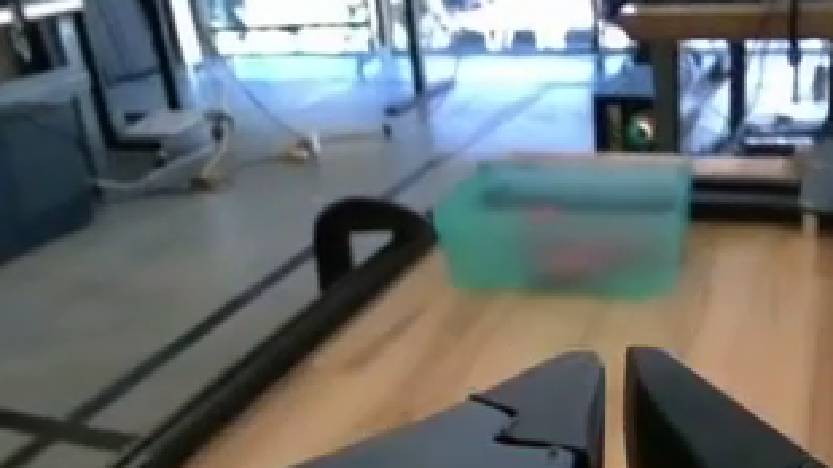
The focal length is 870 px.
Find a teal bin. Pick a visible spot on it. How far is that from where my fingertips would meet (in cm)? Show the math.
Where the fingertips would meet: at (608, 390), depth ≈ 11.0 cm
Teal bin: at (552, 227), depth ≈ 64.1 cm
Forward = object depth - fingertip depth = 64.1 - 11.0 = 53.1 cm
Right of the fingertips ≈ 0.8 cm
Down from the fingertips ≈ -2.7 cm
Straight-line distance = √(forward² + right² + down²) = √(53.1² + 0.8² + (-2.7)²) = 53.2 cm
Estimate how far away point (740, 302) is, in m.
0.62
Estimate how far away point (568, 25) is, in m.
5.12
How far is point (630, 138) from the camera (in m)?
2.93
